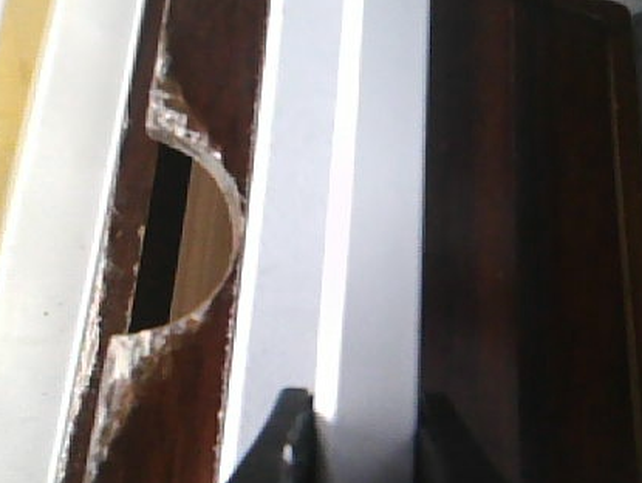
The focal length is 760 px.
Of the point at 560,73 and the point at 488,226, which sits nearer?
the point at 488,226

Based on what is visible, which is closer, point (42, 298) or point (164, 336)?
point (164, 336)

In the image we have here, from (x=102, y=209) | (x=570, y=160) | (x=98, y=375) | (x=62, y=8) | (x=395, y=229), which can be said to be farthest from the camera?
(x=570, y=160)

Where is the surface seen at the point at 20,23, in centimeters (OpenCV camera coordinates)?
(-10.3, -7.5, 26.9)

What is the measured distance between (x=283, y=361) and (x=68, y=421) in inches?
4.79

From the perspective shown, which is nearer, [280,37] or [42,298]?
[280,37]

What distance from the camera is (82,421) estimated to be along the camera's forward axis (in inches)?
8.77

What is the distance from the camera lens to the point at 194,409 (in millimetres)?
134

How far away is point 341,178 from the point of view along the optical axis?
10.2 centimetres

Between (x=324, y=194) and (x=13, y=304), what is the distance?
5.48 inches

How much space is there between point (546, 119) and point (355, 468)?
0.798ft

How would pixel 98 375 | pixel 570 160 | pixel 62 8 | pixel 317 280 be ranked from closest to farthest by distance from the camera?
pixel 317 280 → pixel 98 375 → pixel 62 8 → pixel 570 160

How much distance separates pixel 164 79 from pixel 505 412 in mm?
88

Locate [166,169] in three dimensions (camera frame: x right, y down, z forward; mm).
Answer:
(-51, -24, 254)

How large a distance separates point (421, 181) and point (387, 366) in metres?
0.026

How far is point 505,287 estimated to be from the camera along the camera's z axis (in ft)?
0.472

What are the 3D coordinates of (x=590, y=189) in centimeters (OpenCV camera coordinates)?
(10.8, -2.1, 30.0)

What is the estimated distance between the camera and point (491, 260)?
14.4cm

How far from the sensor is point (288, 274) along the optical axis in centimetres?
12.8

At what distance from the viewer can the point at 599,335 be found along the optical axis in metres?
0.278

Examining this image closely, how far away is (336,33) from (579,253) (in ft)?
0.593

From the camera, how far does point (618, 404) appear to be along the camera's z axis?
270mm

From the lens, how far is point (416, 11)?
110 millimetres
